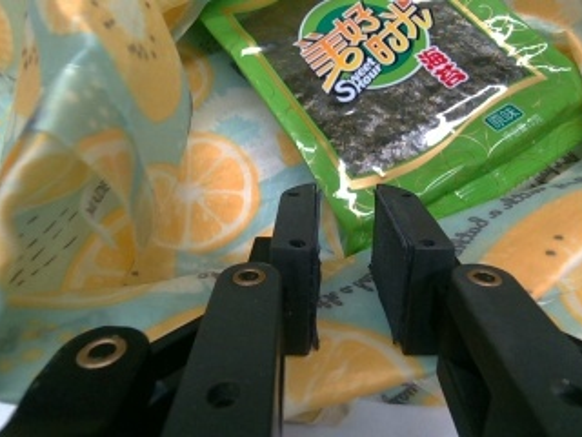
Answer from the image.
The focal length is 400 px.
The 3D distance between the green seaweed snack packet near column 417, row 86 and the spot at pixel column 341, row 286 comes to 3.3in.
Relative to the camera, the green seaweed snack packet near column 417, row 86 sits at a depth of 5.5in.
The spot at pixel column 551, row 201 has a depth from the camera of 3.5in.
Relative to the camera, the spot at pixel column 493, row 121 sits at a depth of 5.2in.
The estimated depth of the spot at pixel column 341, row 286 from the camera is 3.9in.
